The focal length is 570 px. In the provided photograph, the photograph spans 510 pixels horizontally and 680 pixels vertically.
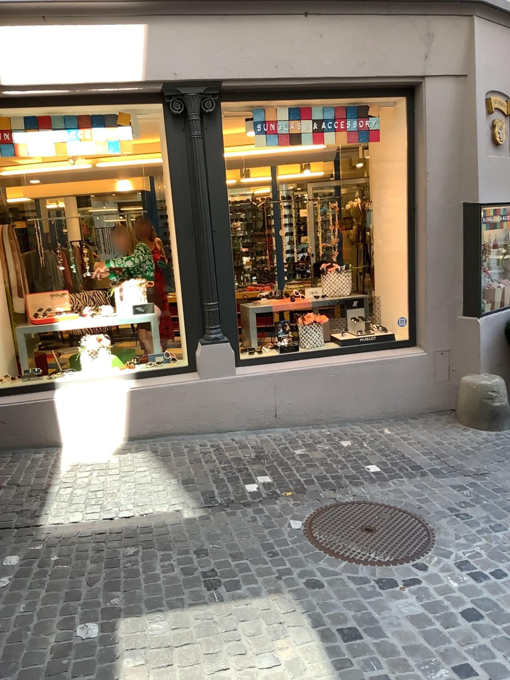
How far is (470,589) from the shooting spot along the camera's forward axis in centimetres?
264

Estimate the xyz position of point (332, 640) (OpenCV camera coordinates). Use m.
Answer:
(0.31, 1.23, 2.30)

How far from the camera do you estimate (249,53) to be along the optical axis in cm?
429

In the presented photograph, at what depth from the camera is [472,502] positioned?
3.54 m

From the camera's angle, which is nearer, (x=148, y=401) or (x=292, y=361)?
(x=148, y=401)

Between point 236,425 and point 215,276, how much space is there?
4.21 feet

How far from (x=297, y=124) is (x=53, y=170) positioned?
1.98 m

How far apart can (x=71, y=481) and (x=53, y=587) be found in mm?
1274

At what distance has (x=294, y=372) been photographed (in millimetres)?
4871

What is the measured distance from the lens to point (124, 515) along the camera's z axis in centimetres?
346

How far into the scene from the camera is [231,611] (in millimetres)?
2502

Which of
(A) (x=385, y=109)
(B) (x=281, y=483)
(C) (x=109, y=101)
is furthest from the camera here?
(A) (x=385, y=109)

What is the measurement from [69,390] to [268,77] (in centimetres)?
289

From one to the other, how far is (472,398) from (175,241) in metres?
2.80

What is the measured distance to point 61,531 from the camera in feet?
10.8

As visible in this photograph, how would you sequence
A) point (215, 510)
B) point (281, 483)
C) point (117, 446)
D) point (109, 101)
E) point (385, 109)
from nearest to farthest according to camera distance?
point (215, 510) → point (281, 483) → point (109, 101) → point (117, 446) → point (385, 109)

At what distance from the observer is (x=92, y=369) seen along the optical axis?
15.3 feet

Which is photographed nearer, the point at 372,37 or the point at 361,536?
the point at 361,536

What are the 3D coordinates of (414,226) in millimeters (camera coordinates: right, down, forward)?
(1370, -971, 4914)

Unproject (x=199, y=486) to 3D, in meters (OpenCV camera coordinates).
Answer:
(-0.39, 1.01, 3.86)

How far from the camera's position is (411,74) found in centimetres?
461

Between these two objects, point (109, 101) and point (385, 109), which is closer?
point (109, 101)

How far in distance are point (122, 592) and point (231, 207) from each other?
3.27 metres
